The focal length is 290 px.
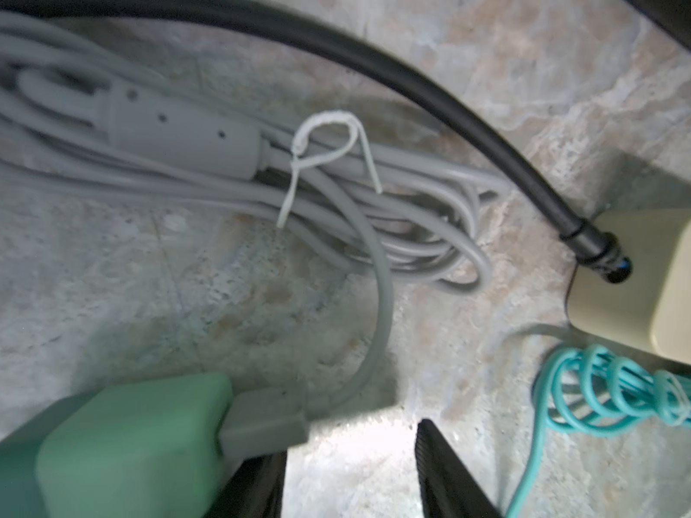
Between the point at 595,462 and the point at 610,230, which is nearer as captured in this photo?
the point at 610,230

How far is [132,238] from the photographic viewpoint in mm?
82

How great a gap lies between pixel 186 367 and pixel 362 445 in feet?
0.213

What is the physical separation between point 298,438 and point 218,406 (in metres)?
0.022

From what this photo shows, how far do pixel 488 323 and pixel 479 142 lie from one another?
0.061 m

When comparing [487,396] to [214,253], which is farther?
[487,396]

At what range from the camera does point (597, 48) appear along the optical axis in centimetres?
10.5

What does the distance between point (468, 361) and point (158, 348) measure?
0.105 meters

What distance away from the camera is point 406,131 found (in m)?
0.094

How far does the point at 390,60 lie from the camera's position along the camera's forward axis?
0.277ft

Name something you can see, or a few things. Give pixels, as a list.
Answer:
- green charger [129, 439]

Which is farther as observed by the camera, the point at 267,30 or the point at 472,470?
the point at 472,470

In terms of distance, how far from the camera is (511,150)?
92 millimetres

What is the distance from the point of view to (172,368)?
0.288ft

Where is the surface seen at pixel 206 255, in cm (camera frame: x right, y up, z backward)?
(-4.1, 0.1, -8.6)

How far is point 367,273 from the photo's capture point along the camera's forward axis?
9.2cm

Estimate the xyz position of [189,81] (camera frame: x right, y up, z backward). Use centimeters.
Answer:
(-4.2, 4.5, -8.1)

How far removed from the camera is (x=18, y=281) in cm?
7.8
